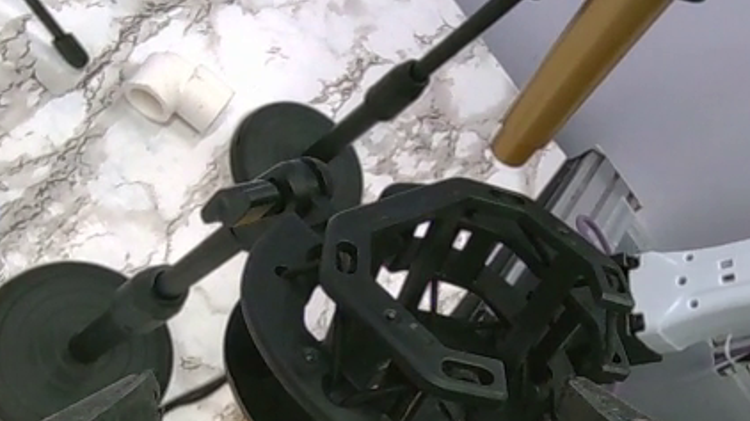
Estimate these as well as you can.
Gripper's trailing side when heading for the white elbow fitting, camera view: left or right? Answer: right
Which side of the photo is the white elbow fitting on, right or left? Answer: left
